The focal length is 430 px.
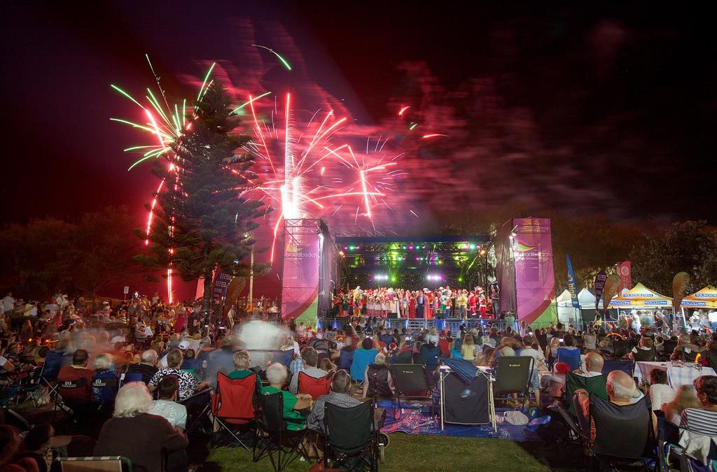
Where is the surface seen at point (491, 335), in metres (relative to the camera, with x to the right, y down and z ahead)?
(3.71, 2.76, 12.02)

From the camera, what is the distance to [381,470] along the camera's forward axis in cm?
467

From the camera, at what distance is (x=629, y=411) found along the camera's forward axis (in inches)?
152

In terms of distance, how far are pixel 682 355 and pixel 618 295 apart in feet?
45.1

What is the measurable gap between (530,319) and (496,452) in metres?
13.5

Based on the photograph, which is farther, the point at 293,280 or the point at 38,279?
the point at 38,279

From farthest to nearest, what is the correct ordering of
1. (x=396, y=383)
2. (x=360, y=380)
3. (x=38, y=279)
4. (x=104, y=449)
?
1. (x=38, y=279)
2. (x=360, y=380)
3. (x=396, y=383)
4. (x=104, y=449)

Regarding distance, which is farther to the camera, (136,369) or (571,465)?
(136,369)

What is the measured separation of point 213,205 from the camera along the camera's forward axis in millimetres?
17891

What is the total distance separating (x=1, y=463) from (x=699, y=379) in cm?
471

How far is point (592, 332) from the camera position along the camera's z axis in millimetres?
13273

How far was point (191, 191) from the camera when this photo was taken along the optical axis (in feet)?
58.3

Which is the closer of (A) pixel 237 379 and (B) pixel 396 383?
(A) pixel 237 379

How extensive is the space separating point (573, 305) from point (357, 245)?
10698 mm

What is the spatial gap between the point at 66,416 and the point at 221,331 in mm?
8596

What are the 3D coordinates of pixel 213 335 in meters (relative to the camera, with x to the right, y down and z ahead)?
(-4.81, 3.29, 14.33)

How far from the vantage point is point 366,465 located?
14.4 feet

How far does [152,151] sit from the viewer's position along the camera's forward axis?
21.0 meters

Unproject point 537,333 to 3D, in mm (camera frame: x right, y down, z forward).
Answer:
(5300, 2904, 12812)

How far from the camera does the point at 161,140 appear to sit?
20.3 m

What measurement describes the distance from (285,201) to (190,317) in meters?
8.76

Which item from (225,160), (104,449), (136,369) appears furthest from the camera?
(225,160)

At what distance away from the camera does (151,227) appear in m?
18.2
